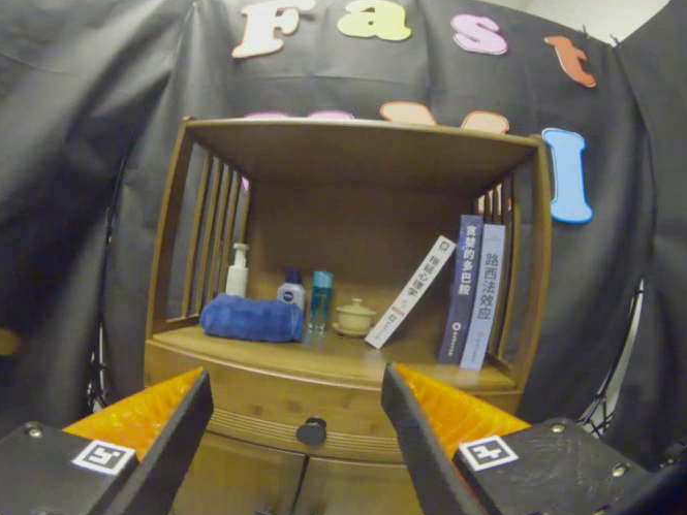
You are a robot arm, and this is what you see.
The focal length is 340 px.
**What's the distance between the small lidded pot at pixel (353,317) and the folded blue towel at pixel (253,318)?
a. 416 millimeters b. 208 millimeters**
b

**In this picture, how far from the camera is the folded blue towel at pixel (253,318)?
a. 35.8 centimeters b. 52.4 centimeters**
b

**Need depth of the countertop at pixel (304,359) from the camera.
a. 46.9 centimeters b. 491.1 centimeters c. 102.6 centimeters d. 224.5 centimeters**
a

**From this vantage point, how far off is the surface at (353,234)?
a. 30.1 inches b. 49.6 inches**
a

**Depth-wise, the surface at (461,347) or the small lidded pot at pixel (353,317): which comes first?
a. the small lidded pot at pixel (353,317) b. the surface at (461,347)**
b

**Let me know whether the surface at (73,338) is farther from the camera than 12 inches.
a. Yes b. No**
a

